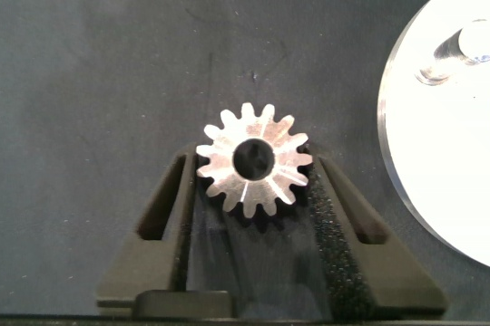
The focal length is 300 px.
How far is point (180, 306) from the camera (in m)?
0.060
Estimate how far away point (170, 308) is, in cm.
6.0
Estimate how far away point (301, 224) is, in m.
0.129
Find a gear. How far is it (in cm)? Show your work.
Pixel: (255, 158)
Edges: (252, 105), (256, 208)
Apparent size = √((256 - 252)² + (208 - 105)²) = 103 px
Actual size ≈ 4.1 cm
Distance = focal length × actual size / apparent size = 300 × 4.1 / 103 = 11.9 cm
